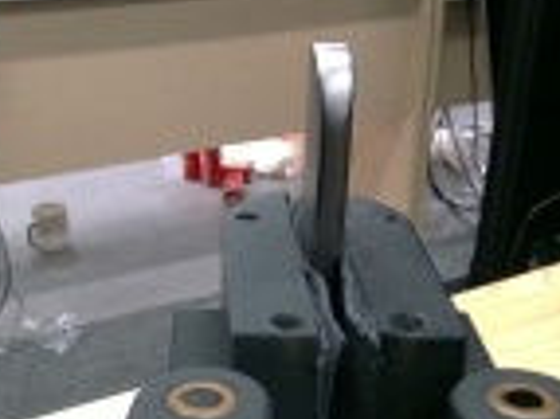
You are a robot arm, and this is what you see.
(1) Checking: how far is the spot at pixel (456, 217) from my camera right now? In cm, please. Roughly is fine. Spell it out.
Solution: Two hundred twenty-seven centimetres
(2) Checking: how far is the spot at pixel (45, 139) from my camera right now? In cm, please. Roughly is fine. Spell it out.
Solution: One hundred sixty-one centimetres
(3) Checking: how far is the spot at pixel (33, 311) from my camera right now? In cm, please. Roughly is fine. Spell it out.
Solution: One hundred eighty centimetres
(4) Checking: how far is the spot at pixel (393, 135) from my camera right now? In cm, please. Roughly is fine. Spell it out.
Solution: Two hundred fifteen centimetres
